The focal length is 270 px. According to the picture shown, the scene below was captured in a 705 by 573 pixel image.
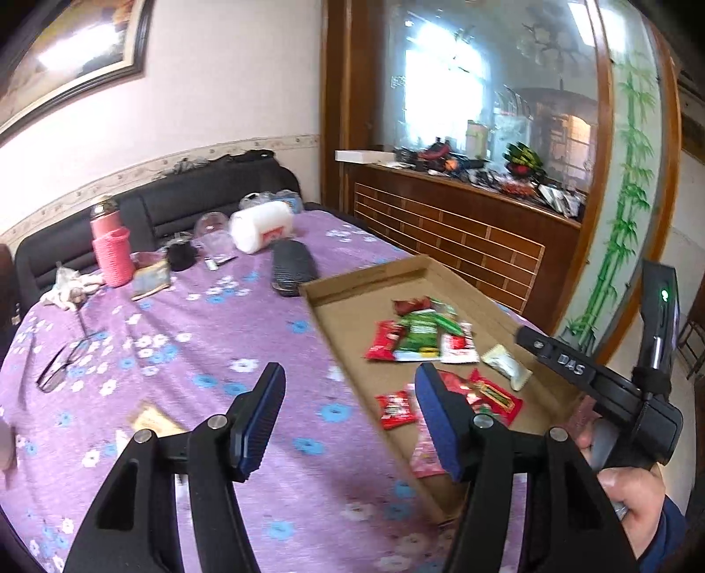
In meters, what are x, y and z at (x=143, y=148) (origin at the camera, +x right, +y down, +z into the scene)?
(-1.172, -0.836, 1.020)

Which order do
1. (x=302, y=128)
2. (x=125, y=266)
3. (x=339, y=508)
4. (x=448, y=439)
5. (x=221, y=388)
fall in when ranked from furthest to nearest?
(x=302, y=128)
(x=125, y=266)
(x=221, y=388)
(x=339, y=508)
(x=448, y=439)

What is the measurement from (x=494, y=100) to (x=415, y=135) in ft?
1.611

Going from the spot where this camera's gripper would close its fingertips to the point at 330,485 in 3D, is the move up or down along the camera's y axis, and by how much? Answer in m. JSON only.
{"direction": "down", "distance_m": 0.110}

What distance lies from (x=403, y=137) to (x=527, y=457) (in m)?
1.485

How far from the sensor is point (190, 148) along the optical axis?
121.0cm

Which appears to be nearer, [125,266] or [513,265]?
[125,266]

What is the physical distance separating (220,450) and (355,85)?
159.9cm

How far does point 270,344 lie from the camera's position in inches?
11.87

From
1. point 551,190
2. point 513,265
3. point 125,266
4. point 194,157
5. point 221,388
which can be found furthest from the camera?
point 194,157

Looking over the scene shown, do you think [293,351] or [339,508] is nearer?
[339,508]

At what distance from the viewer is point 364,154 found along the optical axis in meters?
1.162

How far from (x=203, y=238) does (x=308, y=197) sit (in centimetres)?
148.0

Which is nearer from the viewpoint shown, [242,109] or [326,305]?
[326,305]

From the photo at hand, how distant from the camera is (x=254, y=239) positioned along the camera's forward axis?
18.50 inches

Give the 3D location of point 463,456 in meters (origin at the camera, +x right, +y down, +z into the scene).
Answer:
(0.032, 0.046, 0.063)

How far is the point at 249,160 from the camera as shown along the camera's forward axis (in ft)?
4.477

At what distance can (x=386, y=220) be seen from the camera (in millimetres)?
1215

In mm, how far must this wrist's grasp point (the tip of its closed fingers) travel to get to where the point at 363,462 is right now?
116

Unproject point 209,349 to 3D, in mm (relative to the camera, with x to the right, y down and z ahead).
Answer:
(-165, 62, 284)

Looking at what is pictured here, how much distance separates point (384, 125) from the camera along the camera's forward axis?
130.3cm

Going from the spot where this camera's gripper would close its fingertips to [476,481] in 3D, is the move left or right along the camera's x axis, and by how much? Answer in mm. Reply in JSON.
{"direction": "right", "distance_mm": 31}

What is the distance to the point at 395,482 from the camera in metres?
0.174

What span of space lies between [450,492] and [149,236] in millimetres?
1474

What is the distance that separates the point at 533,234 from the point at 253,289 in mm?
824

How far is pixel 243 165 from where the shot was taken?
4.339 feet

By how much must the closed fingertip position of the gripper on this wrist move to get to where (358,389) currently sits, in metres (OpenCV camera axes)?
(0.007, 0.054, 0.120)
